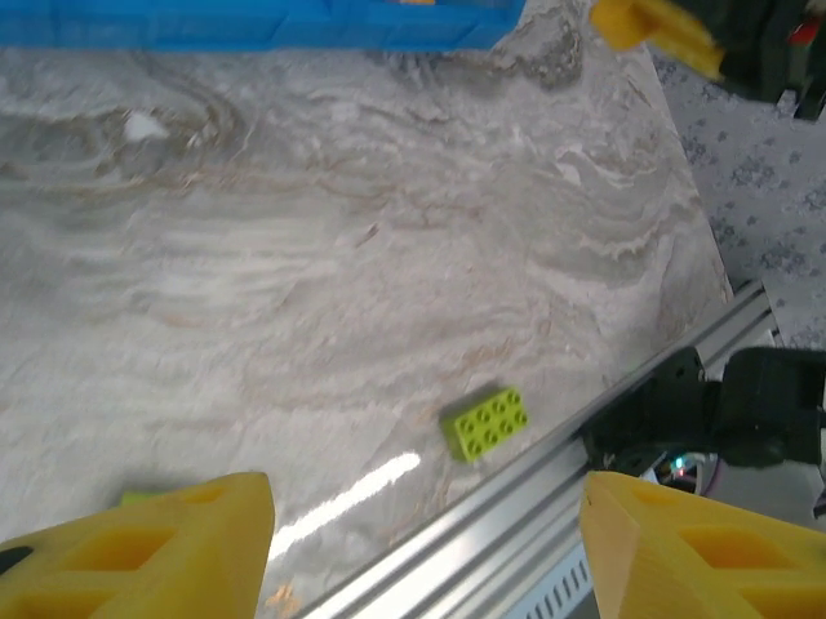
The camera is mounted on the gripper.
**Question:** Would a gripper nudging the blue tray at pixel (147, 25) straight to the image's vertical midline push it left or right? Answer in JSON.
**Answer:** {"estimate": "right"}

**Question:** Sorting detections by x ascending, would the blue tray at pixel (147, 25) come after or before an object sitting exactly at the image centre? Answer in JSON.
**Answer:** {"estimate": "before"}

